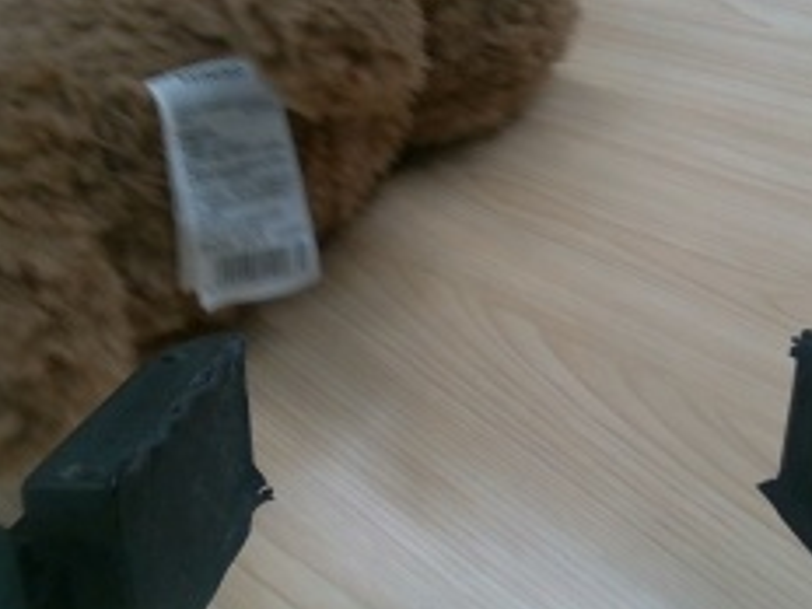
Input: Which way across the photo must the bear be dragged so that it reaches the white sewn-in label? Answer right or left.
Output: right
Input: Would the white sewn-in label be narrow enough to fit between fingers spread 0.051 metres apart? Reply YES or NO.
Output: YES
